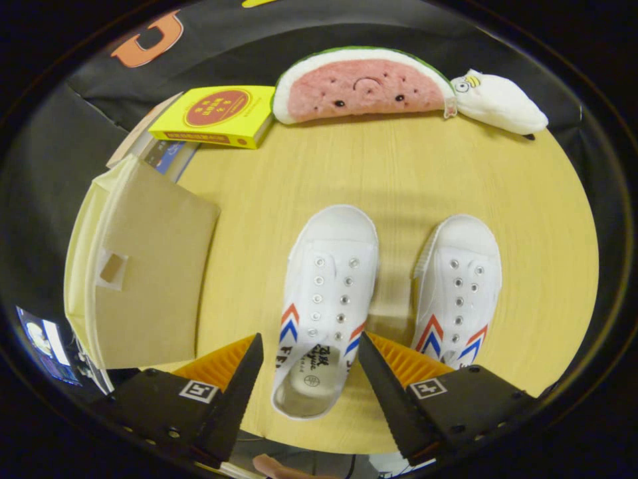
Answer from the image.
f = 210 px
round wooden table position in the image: column 401, row 165
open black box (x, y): Not in frame
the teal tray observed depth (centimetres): Not in view
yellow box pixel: column 215, row 114
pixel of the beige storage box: column 142, row 266
